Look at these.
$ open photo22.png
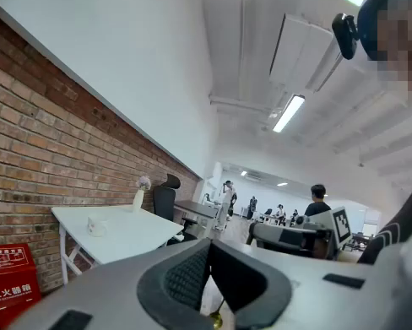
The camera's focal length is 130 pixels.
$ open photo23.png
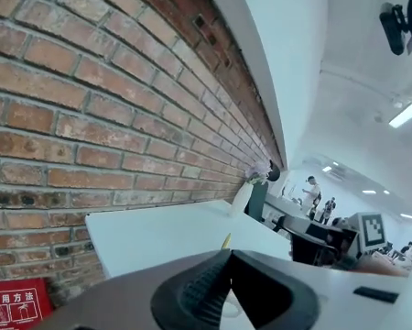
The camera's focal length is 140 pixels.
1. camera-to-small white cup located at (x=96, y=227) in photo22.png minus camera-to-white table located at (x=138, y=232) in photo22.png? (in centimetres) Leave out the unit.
-24.9
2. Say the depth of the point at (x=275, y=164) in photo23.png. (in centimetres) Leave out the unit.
118.7
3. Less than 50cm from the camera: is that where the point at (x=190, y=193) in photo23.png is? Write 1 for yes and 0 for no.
0
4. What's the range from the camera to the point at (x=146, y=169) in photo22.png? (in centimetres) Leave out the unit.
136.0
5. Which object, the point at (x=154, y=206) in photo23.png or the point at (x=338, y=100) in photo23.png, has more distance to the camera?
point at (x=338, y=100) in photo23.png
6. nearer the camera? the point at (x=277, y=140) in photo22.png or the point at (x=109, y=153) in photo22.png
point at (x=109, y=153) in photo22.png
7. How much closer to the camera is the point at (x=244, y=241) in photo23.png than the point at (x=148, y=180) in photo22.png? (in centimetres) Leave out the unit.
50.4
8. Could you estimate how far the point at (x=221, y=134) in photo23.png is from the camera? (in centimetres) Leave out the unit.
67.6
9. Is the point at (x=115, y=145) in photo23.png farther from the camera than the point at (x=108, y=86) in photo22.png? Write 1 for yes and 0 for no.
0
